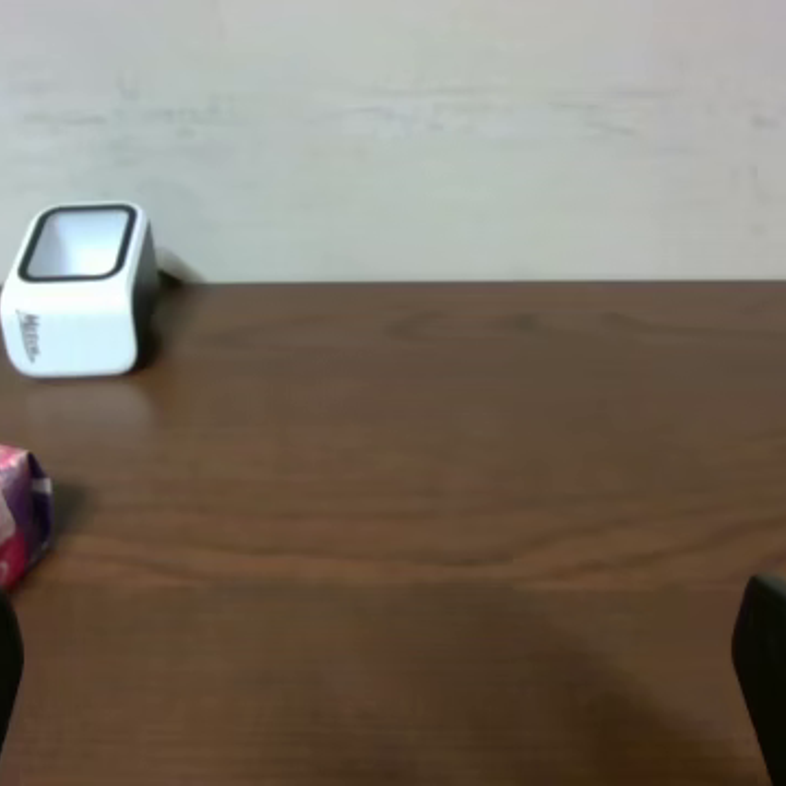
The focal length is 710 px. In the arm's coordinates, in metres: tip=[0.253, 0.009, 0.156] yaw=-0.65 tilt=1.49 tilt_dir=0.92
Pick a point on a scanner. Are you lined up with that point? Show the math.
Scanner: at (77, 293)
Where the gripper would land if lowered vertically: below the picture
Offset right in the picture ≈ -0.194 m
Offset up in the picture ≈ 0.360 m
Picture right, in the arm's axes = (cos(yaw), sin(yaw)) = (cos(-0.65), sin(-0.65)) = (0.796, -0.605)
Picture up, in the arm's axes = (-sin(yaw), cos(yaw)) = (0.605, 0.796)
Move = offset right · picture right + offset up · picture up = -0.194 · (0.796, -0.605) + 0.360 · (0.605, 0.796) = (0.063, 0.404) m
Goal = tip + move = (0.253, 0.009) + (0.063, 0.404) = (0.316, 0.413) m
Length of the move = √(0.063² + 0.404²) = 0.409 m
Lined up (within 0.02 m)? 0.409 ≥ 0.02, so no
